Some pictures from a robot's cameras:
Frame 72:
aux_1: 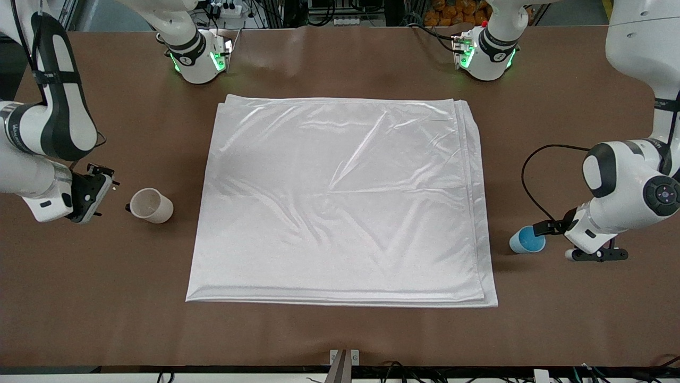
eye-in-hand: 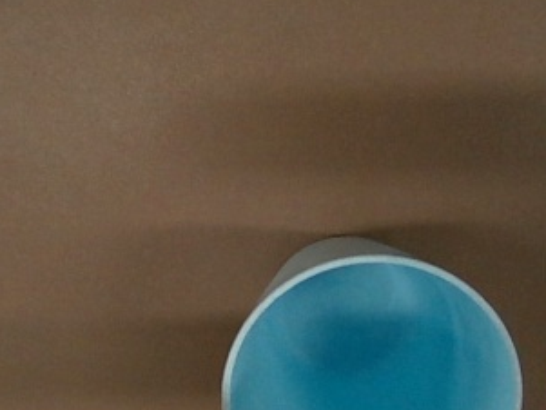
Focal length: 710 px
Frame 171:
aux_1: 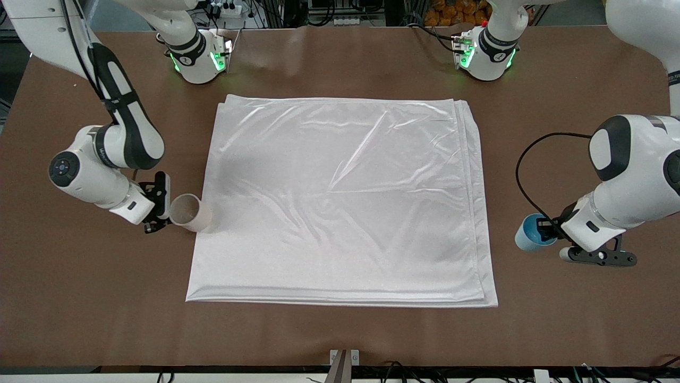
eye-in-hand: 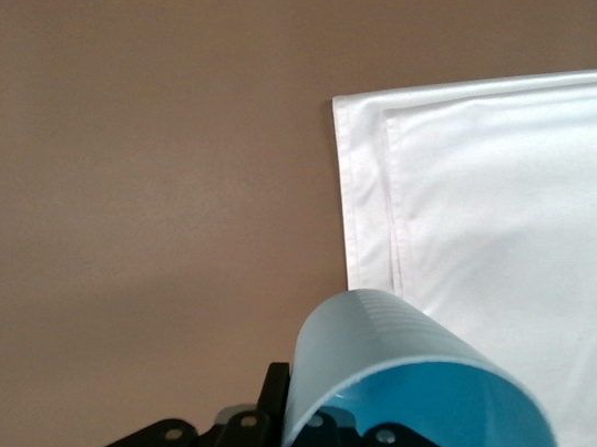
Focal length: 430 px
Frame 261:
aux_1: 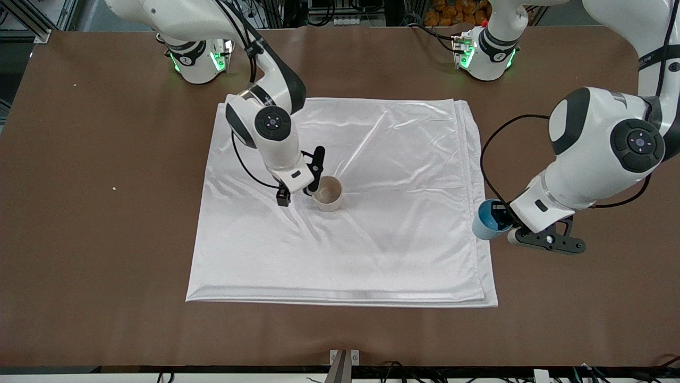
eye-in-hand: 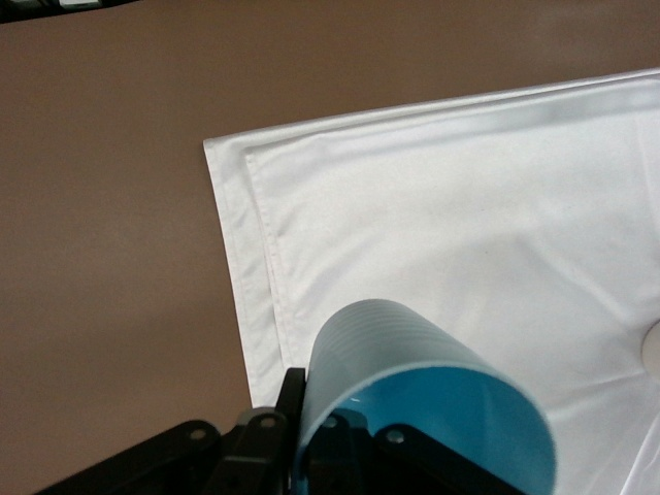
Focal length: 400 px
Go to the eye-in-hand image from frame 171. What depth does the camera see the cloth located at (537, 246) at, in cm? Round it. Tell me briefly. The cloth located at (537, 246) sits 38 centimetres from the camera.
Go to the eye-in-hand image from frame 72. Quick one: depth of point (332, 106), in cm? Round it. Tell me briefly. Point (332, 106) sits 25 centimetres from the camera.
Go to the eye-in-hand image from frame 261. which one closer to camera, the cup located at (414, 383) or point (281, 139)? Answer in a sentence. When the cup located at (414, 383) and point (281, 139) are compared by distance to the camera, the closer is the cup located at (414, 383).
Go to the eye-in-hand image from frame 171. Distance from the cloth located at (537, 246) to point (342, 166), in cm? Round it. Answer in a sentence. The real-world distance between point (342, 166) and the cloth located at (537, 246) is approximately 20 centimetres.
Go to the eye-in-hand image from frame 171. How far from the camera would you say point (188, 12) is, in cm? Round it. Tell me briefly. Point (188, 12) sits 39 centimetres from the camera.
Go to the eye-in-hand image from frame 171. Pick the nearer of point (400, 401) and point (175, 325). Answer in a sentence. In the comparison between point (400, 401) and point (175, 325), the closer to the camera is point (400, 401).
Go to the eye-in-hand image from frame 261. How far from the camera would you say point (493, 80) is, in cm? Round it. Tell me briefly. The depth of point (493, 80) is 44 centimetres.
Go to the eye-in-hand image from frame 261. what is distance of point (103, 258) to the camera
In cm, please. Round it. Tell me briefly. Point (103, 258) appears at a camera distance of 43 centimetres.
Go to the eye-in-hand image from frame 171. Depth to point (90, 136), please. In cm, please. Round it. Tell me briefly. The range from the camera to point (90, 136) is 40 centimetres.
